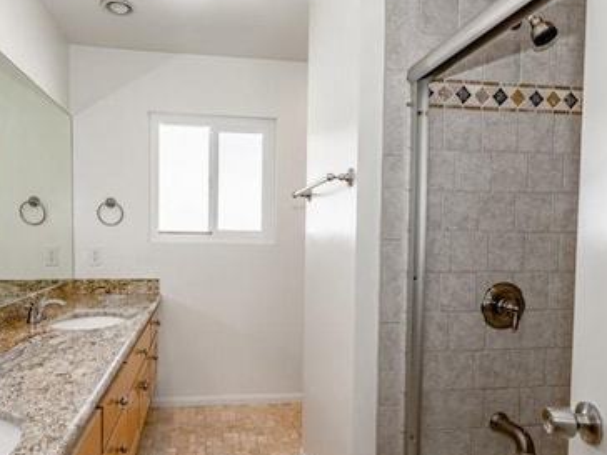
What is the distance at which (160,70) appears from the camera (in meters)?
2.64

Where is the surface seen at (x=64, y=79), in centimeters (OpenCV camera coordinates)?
(-154, -94, 237)

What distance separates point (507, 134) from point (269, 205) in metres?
1.63

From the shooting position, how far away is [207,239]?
2.74m

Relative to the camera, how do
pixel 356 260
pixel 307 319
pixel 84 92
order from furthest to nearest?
pixel 84 92
pixel 307 319
pixel 356 260

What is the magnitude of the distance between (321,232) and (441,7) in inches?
37.6

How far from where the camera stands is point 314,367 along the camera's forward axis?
1885mm

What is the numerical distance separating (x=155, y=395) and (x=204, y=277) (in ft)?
2.98

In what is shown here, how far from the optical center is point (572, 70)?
5.57ft

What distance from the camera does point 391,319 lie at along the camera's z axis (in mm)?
1477

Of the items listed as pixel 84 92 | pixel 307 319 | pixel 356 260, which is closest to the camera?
pixel 356 260

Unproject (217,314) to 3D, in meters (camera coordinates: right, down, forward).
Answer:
(-0.63, 0.63, 2.72)

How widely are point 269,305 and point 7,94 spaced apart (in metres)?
1.98

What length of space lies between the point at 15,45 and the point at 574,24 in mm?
2327

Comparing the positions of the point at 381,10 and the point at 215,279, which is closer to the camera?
the point at 381,10

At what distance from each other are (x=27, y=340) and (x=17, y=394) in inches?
23.8

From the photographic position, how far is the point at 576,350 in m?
0.72

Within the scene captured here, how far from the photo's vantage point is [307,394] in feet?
6.54

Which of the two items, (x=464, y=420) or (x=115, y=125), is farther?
(x=115, y=125)

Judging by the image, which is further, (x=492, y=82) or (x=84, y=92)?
(x=84, y=92)

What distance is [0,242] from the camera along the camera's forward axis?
1583 mm

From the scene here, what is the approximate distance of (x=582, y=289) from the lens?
2.35 ft

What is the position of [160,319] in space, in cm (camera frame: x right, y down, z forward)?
(-101, 65, 260)
